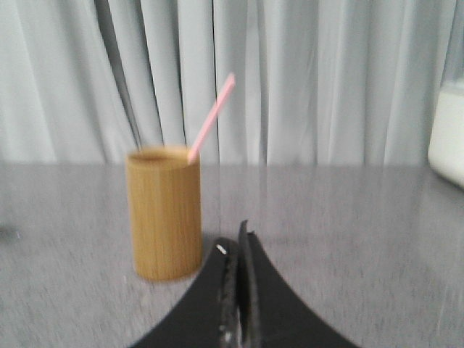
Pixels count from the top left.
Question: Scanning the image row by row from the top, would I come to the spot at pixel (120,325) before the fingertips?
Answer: No

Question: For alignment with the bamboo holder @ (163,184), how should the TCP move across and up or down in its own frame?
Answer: Left by 7.2 cm, then down by 7.4 cm

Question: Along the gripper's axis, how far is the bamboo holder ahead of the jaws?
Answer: 23.4 cm

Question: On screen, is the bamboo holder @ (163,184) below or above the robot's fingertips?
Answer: Above

